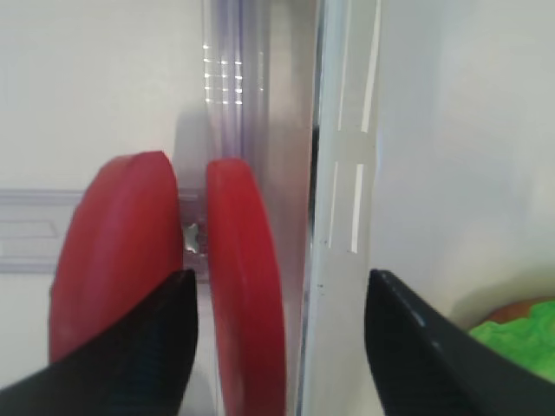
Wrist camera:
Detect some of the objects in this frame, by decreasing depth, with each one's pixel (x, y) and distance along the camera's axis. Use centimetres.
- brown round object: [519, 309]; 16.6 cm
- bright green object: [529, 342]; 16.1 cm
- red elongated object: [124, 237]; 9.4 cm
- red elongated object: [244, 278]; 9.0 cm

